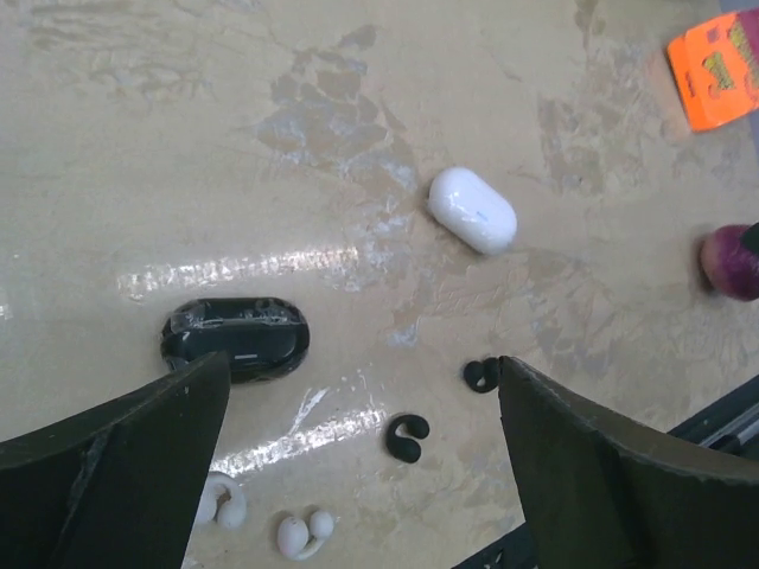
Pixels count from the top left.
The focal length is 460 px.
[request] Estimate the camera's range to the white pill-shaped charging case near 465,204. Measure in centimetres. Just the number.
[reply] 28.3
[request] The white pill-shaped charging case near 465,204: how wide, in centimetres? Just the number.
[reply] 3.9
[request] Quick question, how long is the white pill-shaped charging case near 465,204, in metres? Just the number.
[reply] 0.064
